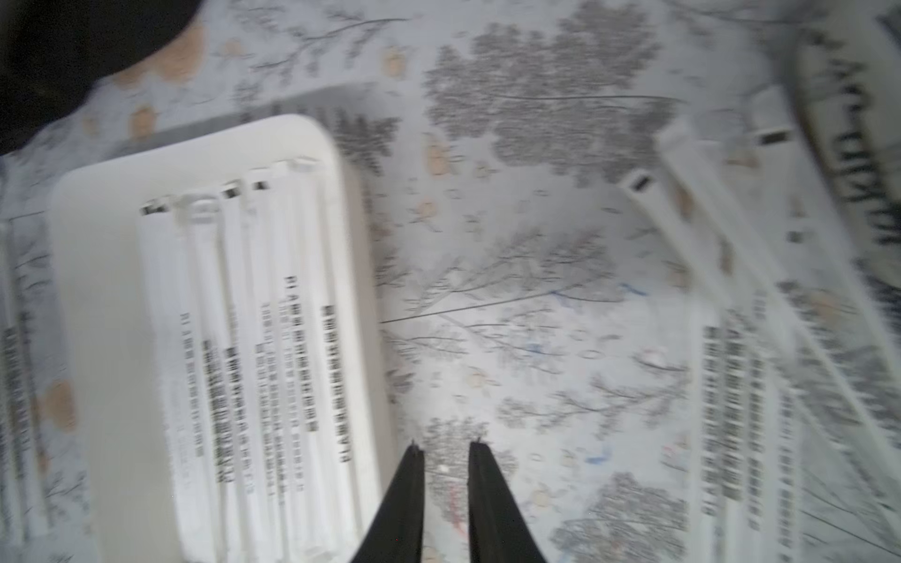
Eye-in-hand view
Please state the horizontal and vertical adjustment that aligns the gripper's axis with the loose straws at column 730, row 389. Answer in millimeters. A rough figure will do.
Right: 141 mm; down: 27 mm
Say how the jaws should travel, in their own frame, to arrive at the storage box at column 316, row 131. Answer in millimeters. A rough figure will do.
Left: 63 mm; up: 80 mm; forward: 102 mm
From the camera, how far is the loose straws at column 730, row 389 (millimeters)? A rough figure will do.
157 mm
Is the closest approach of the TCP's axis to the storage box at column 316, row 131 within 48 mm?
No
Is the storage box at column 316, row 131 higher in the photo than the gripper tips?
Yes
